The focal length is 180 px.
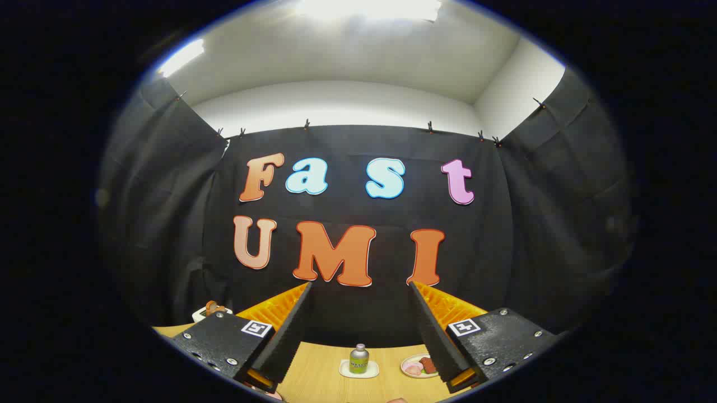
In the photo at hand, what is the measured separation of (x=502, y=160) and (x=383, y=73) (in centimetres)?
178.3

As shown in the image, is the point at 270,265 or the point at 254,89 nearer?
the point at 270,265

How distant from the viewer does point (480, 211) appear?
0.767m

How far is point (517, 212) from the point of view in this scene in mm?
707

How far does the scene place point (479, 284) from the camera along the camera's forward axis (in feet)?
2.156

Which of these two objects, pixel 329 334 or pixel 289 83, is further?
pixel 289 83

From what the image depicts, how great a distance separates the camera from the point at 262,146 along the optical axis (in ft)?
3.215

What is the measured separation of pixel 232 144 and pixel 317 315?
4.531 ft

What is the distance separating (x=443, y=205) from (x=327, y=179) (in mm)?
562

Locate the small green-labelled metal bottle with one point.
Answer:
[358, 359]

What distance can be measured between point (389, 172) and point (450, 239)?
0.453 metres

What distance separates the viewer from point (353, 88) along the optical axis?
1672mm

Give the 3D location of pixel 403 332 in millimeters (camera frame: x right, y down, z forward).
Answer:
(178, 636, 632)

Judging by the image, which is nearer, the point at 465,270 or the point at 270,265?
the point at 465,270

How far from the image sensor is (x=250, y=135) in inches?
40.67

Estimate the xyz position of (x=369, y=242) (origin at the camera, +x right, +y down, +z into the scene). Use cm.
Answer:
(2.5, 16.2, 75.4)

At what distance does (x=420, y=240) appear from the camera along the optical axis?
29.27 inches

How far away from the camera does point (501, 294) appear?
0.618m
